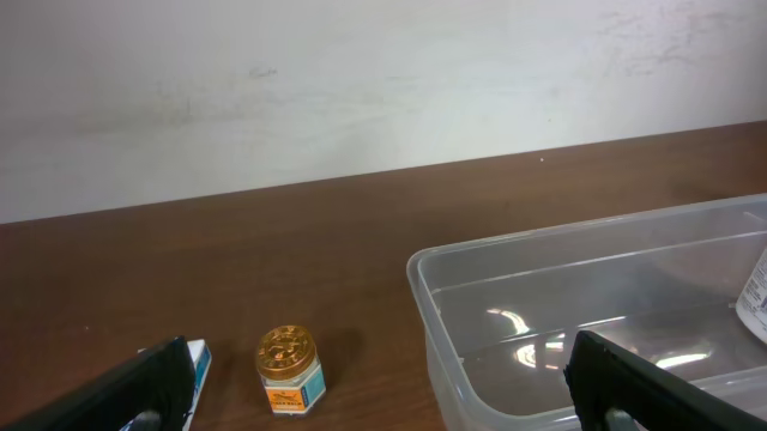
- Should the hand be moved left or right to match up with the small gold-lidded jar at <289, 365>?
= left
- Say whether I should move up or down, in my camera's view, to point at the small gold-lidded jar at <289, 365>.
= down
- Compute the distance along the gripper's forward axis from the finger tips to the small gold-lidded jar at <289, 365>. I need it in m. Just the number.
= 0.113
